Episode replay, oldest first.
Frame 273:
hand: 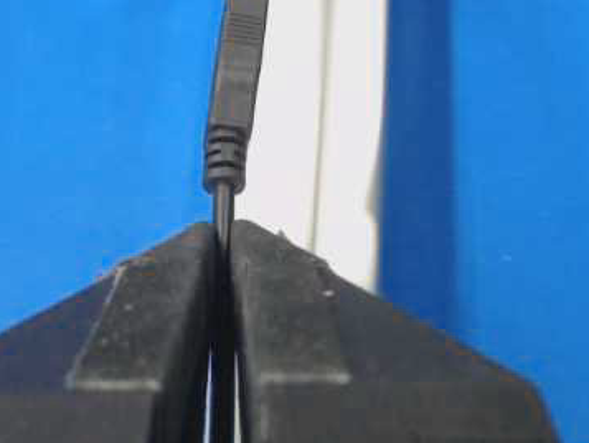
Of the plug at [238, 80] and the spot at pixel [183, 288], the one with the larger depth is the plug at [238, 80].
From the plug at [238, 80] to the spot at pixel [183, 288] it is 38 millimetres.
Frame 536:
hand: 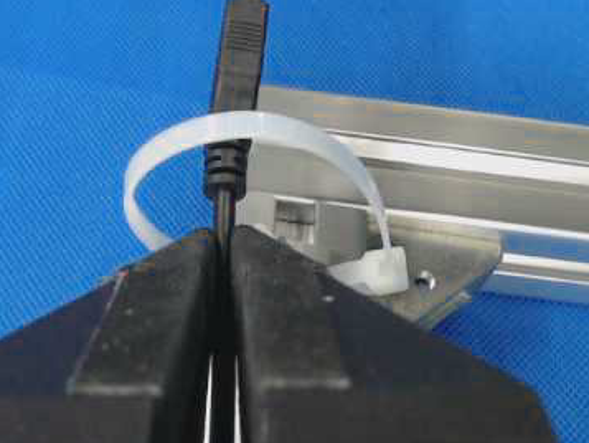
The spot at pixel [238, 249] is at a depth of 142 millimetres.
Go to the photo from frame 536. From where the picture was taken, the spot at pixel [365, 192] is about 169 millimetres away.
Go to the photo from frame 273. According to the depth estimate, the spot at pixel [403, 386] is 94 millimetres from the camera.
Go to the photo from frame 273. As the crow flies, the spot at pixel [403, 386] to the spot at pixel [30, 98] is 176 millimetres.
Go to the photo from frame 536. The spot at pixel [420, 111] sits 229 millimetres from the camera.
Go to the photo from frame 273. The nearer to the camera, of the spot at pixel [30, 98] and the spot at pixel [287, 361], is the spot at pixel [287, 361].
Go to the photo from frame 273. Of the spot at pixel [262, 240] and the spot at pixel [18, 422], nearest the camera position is the spot at pixel [18, 422].
